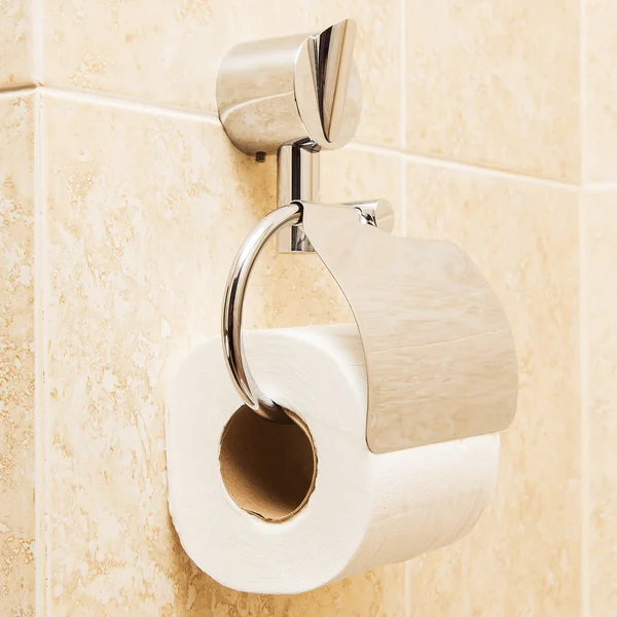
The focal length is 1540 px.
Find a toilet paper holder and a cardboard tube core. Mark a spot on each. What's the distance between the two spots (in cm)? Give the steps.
Toilet paper holder: at (368, 263), depth: about 52.4 cm
Cardboard tube core: at (267, 465), depth: about 56.1 cm
Offset in the image plane: about 8.0 cm
Depth offset = 56.1 - 52.4 = 3.7 cm
Distance = sqrt(offset in the image plane^2 + depth offset^2) = sqrt(8.0^2 + 3.7^2) = 8.8 cm
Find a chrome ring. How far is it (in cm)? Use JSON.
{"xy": [237, 312], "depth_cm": 51.1}
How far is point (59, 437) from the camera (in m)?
0.509
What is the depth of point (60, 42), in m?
0.510
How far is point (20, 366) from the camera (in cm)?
50.8
